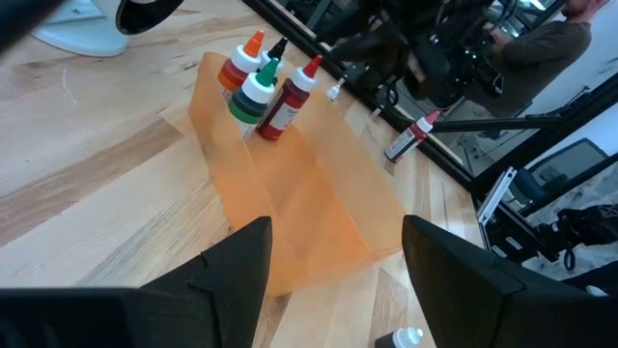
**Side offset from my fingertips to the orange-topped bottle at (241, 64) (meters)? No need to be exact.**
0.08 m to the left

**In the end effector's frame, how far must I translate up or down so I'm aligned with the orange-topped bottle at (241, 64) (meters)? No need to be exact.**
0.06 m up

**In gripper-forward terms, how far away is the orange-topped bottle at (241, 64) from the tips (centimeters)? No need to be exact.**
23 cm

